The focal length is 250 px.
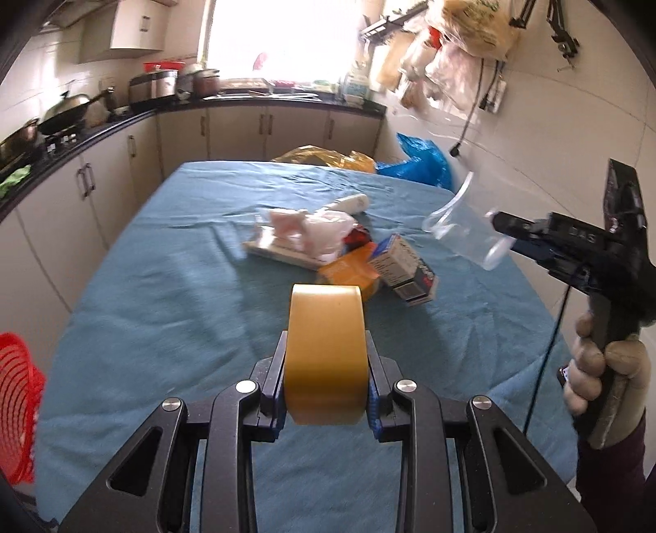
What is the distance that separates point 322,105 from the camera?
125.8 cm

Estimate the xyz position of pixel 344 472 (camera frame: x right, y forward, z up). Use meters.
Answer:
(0.013, 0.142, -0.146)

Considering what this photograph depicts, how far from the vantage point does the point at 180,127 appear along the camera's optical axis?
46.11 inches

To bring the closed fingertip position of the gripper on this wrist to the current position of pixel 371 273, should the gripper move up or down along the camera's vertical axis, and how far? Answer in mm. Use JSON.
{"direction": "up", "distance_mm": 34}

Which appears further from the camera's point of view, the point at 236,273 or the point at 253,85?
the point at 253,85

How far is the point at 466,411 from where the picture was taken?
2.64 inches

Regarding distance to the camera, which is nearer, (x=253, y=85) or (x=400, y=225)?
(x=400, y=225)

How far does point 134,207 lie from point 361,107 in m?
1.509

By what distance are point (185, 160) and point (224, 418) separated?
1.724 meters

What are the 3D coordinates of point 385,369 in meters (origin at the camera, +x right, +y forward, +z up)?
(0.023, 0.093, -0.038)

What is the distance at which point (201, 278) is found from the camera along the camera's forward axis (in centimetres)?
25.5

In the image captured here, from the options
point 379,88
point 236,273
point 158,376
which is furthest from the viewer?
point 379,88

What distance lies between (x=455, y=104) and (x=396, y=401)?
88.2 cm

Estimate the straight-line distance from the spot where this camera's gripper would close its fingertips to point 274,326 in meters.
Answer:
0.112

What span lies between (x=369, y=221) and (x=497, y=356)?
0.280 meters

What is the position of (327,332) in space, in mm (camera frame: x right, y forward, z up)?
(1, 101, -25)

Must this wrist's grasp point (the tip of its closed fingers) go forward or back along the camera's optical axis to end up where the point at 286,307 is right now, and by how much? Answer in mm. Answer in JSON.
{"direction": "forward", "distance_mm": 119}

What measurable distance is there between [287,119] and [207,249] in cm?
133.1

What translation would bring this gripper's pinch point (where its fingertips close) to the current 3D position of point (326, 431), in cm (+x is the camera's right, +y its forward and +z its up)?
(0.0, 3.5, -8.7)

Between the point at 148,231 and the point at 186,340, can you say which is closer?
the point at 186,340

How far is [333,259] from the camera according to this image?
0.277 metres

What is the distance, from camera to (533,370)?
0.226 meters

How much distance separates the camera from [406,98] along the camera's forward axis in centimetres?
93.3

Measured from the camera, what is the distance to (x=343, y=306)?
111mm

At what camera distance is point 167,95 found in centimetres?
104.7

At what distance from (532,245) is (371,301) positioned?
186 mm

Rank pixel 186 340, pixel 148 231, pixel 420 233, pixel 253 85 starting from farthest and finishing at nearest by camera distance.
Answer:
pixel 253 85, pixel 420 233, pixel 148 231, pixel 186 340
